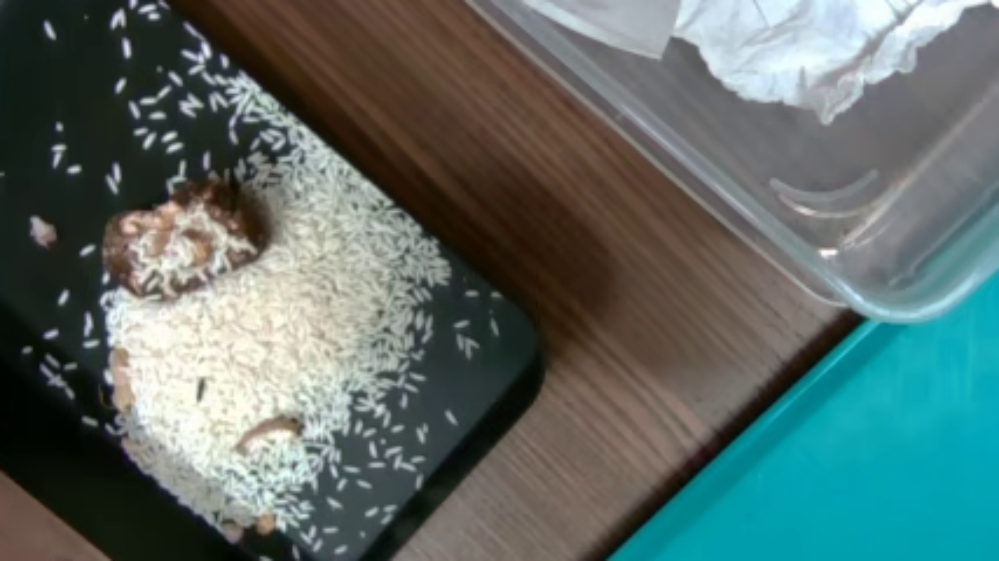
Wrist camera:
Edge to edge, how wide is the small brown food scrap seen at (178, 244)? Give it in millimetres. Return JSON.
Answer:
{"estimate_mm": 31}
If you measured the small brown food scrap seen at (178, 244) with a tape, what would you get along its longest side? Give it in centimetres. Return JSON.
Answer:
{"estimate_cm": 6.1}
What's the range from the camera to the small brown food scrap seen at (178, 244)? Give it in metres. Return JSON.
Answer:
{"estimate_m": 0.284}
